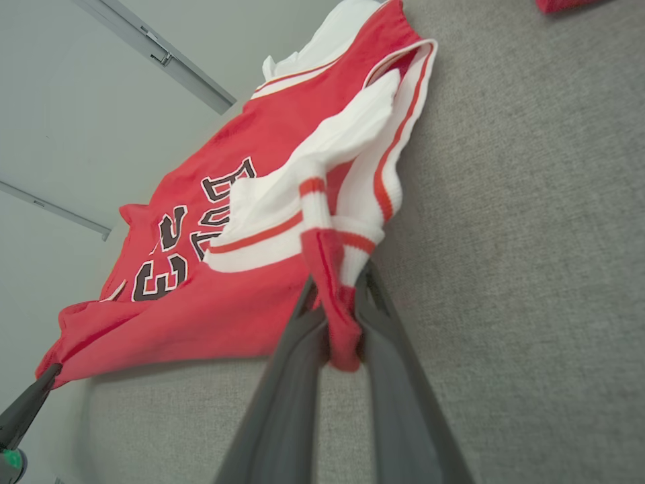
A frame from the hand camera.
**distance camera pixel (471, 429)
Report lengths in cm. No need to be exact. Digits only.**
11

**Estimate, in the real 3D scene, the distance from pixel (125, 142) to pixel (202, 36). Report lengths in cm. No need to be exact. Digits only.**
42

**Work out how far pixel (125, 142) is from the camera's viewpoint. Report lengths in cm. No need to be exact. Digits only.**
91

